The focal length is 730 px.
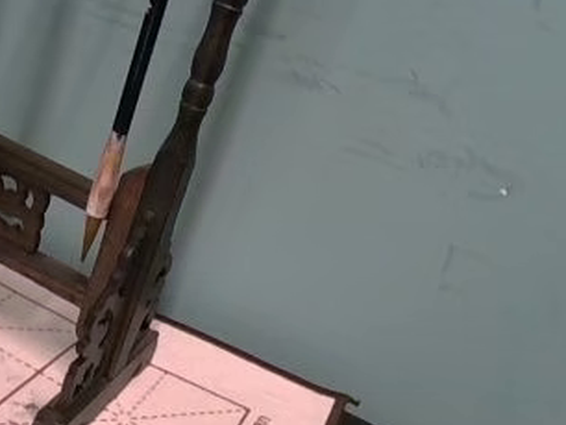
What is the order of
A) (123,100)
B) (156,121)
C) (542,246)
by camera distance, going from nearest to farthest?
1. (123,100)
2. (542,246)
3. (156,121)

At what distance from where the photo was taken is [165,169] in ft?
0.981

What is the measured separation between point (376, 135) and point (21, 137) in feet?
0.715

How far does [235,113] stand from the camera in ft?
1.352

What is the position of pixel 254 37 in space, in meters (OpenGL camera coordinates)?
(-0.016, 0.093, -0.398)

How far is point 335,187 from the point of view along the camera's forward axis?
408mm

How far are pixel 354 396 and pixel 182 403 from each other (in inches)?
4.63

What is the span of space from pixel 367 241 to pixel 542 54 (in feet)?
0.431

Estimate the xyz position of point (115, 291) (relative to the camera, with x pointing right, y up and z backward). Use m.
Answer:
(-0.071, -0.034, -0.305)

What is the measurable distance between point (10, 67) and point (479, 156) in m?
0.278

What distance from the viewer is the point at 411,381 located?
16.77 inches

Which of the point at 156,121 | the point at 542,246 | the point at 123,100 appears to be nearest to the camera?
the point at 123,100

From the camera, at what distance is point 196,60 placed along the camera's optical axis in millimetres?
287

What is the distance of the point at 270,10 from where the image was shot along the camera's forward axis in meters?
0.392

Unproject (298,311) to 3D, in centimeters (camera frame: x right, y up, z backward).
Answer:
(0.9, -6.0, -43.2)

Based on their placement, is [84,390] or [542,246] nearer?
[84,390]

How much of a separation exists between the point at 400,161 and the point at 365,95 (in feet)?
0.132

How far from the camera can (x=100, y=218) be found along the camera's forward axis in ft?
1.007

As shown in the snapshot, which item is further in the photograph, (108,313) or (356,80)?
(356,80)

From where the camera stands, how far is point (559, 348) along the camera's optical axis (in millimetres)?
400

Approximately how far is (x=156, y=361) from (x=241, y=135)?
5.31 inches

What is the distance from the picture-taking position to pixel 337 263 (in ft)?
1.377

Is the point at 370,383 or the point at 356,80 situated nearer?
the point at 356,80
